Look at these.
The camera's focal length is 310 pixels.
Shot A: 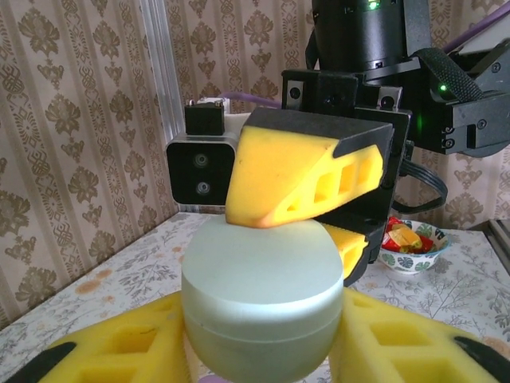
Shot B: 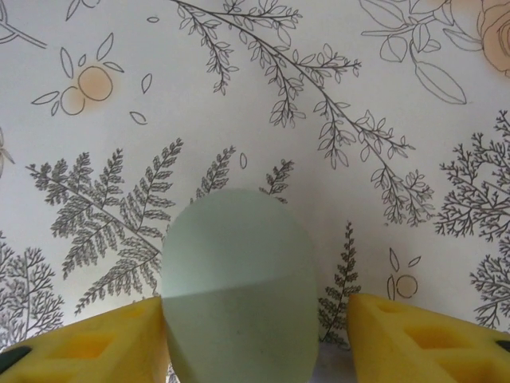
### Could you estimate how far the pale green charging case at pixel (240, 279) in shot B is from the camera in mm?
79 mm

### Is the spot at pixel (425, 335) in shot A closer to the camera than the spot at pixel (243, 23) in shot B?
yes

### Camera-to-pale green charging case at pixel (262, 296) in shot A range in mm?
62 mm

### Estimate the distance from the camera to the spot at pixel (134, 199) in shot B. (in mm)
106 mm

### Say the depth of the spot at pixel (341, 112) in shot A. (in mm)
145 mm

